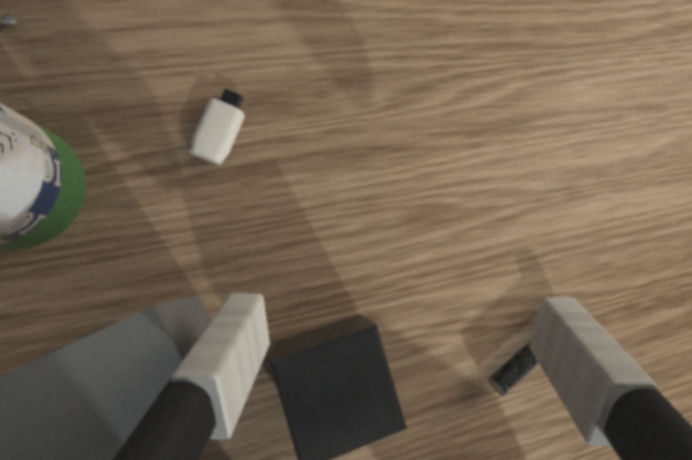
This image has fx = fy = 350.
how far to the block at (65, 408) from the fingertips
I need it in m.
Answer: 0.095
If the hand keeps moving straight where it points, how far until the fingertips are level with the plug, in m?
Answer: 0.058
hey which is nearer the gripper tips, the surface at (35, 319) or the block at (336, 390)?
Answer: block at (336, 390)
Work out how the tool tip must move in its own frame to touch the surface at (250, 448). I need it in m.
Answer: left 0.060, down 0.068, forward 0.005
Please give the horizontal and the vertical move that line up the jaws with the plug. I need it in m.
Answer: left 0.073, up 0.054
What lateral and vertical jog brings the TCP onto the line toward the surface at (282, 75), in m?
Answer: left 0.051, up 0.074
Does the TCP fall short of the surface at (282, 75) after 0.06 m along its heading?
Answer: Yes.
